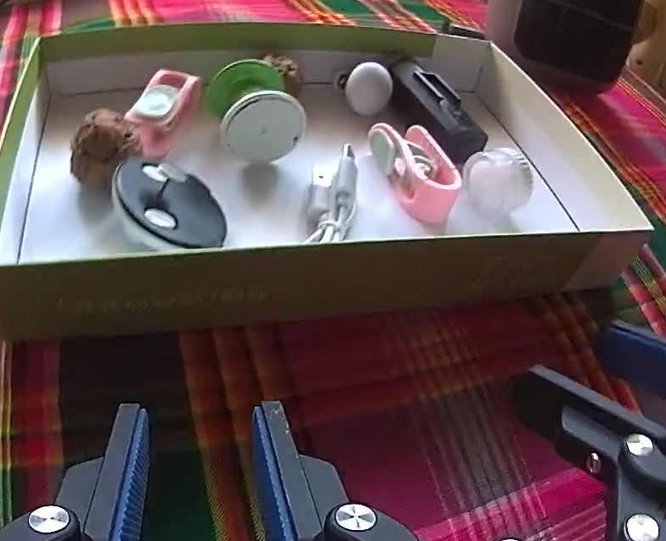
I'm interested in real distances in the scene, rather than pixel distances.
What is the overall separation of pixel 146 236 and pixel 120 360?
37 millimetres

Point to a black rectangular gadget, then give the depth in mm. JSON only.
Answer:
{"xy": [439, 105], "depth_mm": 230}

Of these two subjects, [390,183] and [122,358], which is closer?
[122,358]

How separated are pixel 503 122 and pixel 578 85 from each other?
0.121 metres

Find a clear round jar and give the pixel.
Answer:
[498,181]

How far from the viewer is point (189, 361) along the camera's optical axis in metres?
0.144

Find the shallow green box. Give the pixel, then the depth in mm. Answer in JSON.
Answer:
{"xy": [283, 286], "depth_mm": 143}

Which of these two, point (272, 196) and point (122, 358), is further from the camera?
point (272, 196)

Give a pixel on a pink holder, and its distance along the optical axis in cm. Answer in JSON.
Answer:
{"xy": [164, 109], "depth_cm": 18.6}

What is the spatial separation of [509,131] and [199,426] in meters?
0.221

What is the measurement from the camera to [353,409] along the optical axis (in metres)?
0.146

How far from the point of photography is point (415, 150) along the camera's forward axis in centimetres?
21.5

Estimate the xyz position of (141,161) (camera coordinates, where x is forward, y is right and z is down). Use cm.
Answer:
(16.6, -6.4, -3.8)

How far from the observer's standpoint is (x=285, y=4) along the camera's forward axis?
345 mm

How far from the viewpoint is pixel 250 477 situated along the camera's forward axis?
0.416 ft

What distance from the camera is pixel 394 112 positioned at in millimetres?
253

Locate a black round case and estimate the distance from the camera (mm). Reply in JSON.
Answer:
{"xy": [168, 215], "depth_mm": 154}

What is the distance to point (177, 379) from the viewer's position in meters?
0.139

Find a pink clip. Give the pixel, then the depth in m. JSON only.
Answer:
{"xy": [422, 172], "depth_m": 0.205}

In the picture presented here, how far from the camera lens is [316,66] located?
24.7 cm

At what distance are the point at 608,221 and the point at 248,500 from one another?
0.603 ft

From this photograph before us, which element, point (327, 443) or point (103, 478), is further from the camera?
point (327, 443)

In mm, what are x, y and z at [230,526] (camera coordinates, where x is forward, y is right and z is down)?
(117, -23, 64)
